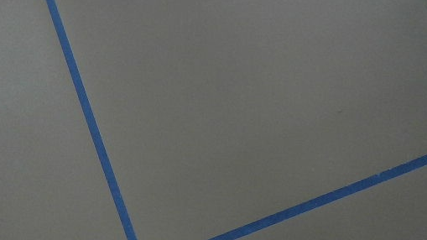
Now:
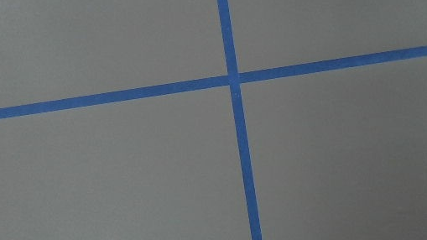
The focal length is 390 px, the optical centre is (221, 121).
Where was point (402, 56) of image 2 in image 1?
[286, 216]
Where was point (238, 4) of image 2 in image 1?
[133, 202]
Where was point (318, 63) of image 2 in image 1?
[213, 239]
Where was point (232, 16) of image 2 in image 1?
[130, 214]
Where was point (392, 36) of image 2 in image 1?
[272, 200]
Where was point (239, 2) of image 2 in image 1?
[134, 201]
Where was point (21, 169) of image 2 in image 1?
out of view
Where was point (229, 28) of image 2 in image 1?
[130, 225]
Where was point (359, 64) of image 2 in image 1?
[250, 231]
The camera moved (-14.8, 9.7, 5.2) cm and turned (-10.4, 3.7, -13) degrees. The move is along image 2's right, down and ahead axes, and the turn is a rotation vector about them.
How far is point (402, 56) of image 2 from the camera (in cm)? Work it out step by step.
Match in image 1: (286, 216)
Lens distortion: small
Corrected for the turn = (286, 216) rotated by (10.4, -3.7, 13) degrees = (245, 152)
Shift in x = 245 - 402 = -157 px
Pixels from centre = 245 - 221 = 24 px
Depth = (focal length * move right - pixels from centre * move ahead) / shift = (390 * (-14.8) - 24 * 5.2) / (-157) = (-5772 - 124.8) / (-157) = -5896.8 / (-157) = 37.6 cm
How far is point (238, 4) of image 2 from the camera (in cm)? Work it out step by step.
Match in image 1: (133, 202)
Lens distortion: small
Corrected for the turn = (133, 202) rotated by (10.4, -3.7, 13) degrees = (100, 107)
Shift in x = 100 - 238 = -138 px
Pixels from centre = 100 - 221 = -121 px
Depth = (focal length * move right - pixels from centre * move ahead) / shift = (390 * (-14.8) - (-121) * 5.2) / (-138) = (-5772 - (-629.2)) / (-138) = -5142.8 / (-138) = 37.3 cm
